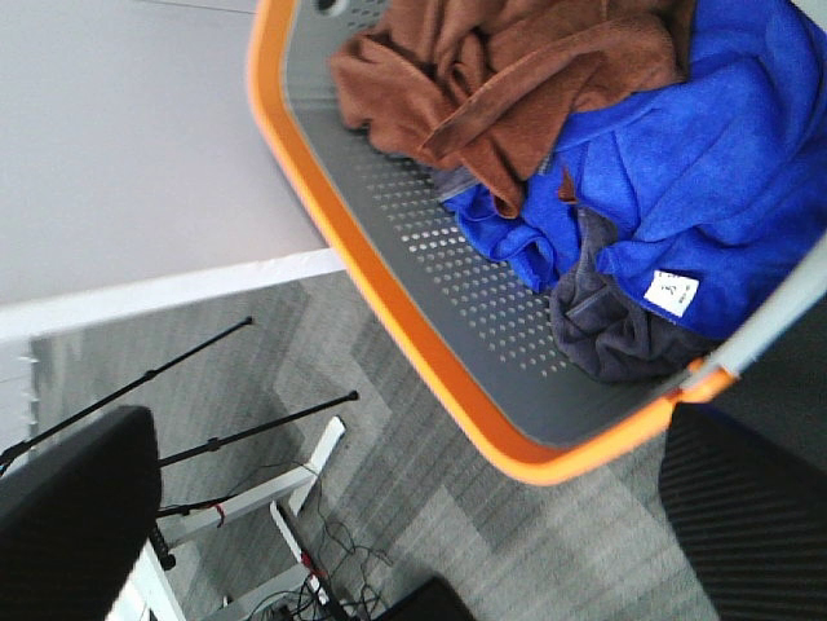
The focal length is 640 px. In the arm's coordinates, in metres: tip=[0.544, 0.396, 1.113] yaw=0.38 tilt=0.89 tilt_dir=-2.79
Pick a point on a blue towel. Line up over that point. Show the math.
Blue towel: at (724, 142)
Spot straight below the gripper: (791, 271)
Offset right in the image ≈ -0.082 m
Offset up in the image ≈ 0.029 m
Image right, in the arm's axes = (cos(yaw), sin(yaw)) = (cos(0.38), sin(0.38)) = (0.929, 0.371)
Image up, in the arm's axes = (-sin(yaw), cos(yaw)) = (-0.371, 0.929)
Move = offset right × image right + offset up × image up = -0.082 × (0.929, 0.371) + 0.029 × (-0.371, 0.929) = (-0.087, -0.003) m
Target = tip + move = (0.544, 0.396) + (-0.087, -0.003) = (0.457, 0.393) m
Length of the move = √((-0.087)² + (-0.003)²) = 0.087 m
Lined up already (within 0.02 m)? 0.087 ≥ 0.02, so no
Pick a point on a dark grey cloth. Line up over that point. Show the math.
Dark grey cloth: at (620, 330)
Spot straight below the gripper: (791, 271)
Offset right in the image ≈ -0.123 m
Offset up in the image ≈ -0.095 m
Image right, in the arm's axes = (cos(yaw), sin(yaw)) = (cos(0.38), sin(0.38)) = (0.929, 0.371)
Image up, in the arm's axes = (-sin(yaw), cos(yaw)) = (-0.371, 0.929)
Move = offset right × image right + offset up × image up = -0.123 × (0.929, 0.371) + (-0.095) × (-0.371, 0.929) = (-0.079, -0.134) m
Target = tip + move = (0.544, 0.396) + (-0.079, -0.134) = (0.465, 0.262) m
Length of the move = √((-0.079)² + (-0.134)²) = 0.156 m
Lined up already (within 0.02 m)? 0.156 ≥ 0.02, so no
